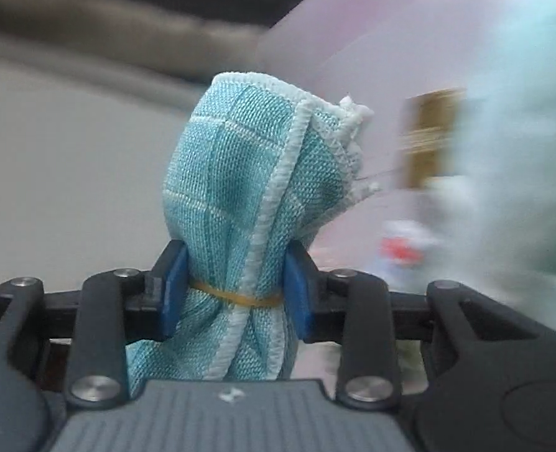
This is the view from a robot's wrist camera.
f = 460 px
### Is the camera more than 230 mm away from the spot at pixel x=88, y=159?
Yes.

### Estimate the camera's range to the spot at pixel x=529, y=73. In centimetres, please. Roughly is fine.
About 16 cm.

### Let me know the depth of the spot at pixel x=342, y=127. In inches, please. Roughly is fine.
About 5 in.

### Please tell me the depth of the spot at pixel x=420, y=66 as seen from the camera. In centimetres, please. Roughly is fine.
About 35 cm.

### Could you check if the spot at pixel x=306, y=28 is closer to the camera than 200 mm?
No.

